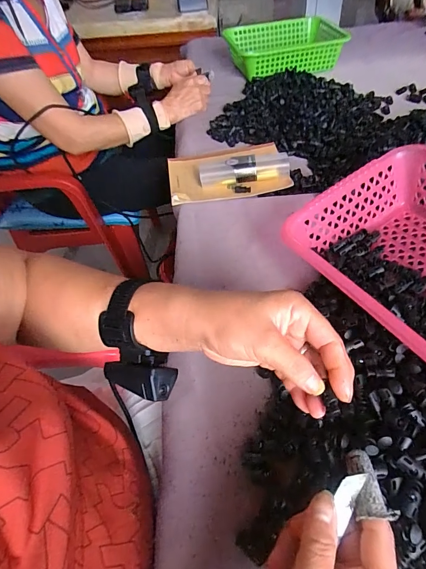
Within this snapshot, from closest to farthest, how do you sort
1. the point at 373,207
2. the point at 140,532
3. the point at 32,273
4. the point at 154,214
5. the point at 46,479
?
the point at 46,479, the point at 140,532, the point at 32,273, the point at 373,207, the point at 154,214

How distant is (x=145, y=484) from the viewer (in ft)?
1.078

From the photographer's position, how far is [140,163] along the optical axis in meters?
0.854

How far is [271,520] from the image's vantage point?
0.273 meters

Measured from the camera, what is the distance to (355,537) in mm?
217

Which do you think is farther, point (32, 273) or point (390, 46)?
point (390, 46)

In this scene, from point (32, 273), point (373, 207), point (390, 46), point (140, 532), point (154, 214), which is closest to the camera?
point (140, 532)

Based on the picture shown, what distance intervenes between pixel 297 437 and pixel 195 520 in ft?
0.368

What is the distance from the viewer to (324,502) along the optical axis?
8.27 inches

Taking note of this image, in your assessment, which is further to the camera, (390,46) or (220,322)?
(390,46)

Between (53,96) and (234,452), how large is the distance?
68.2 cm

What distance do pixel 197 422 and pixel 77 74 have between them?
80.1 cm

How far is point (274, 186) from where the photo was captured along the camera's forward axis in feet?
1.907

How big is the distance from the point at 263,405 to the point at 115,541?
16.5cm

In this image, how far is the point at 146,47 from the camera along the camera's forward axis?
1602mm

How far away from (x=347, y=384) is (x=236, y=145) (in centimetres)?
58.7

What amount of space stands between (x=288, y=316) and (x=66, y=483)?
0.586 ft

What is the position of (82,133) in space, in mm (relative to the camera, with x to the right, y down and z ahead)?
(-246, -295, 695)

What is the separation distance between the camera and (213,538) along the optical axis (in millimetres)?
282

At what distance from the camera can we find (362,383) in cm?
31.3

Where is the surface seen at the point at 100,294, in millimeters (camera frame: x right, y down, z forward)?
(-97, 10, 313)

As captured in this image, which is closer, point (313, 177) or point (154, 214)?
point (313, 177)

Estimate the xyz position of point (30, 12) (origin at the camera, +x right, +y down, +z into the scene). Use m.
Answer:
(-0.335, -0.510, 0.678)
